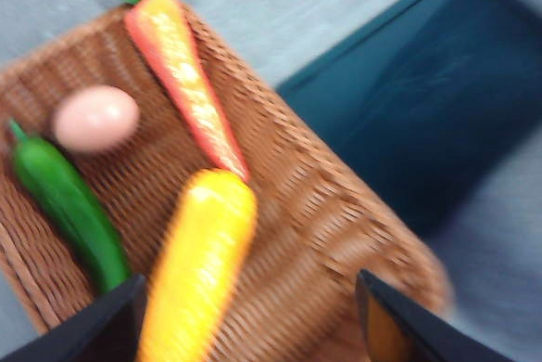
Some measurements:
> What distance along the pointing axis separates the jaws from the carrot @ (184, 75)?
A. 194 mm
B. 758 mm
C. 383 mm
A. 194 mm
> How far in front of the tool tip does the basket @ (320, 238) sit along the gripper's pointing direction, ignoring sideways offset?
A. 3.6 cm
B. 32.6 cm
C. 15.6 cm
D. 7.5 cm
C. 15.6 cm
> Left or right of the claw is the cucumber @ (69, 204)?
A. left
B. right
A. left
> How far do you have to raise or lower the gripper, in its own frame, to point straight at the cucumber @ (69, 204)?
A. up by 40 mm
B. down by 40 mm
B. down by 40 mm
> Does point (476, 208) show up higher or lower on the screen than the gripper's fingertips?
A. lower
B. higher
B. higher
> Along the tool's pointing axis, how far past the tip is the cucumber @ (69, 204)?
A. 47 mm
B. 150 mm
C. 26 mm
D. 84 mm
B. 150 mm
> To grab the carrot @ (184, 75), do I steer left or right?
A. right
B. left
B. left
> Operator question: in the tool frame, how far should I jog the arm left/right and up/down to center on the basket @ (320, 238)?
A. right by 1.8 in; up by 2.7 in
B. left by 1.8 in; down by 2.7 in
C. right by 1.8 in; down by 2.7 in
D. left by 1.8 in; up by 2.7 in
C. right by 1.8 in; down by 2.7 in
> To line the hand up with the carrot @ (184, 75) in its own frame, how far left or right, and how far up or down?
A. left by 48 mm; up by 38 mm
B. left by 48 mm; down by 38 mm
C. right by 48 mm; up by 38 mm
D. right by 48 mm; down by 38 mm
A. left by 48 mm; up by 38 mm
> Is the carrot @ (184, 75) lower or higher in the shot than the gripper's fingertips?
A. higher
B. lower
A. higher
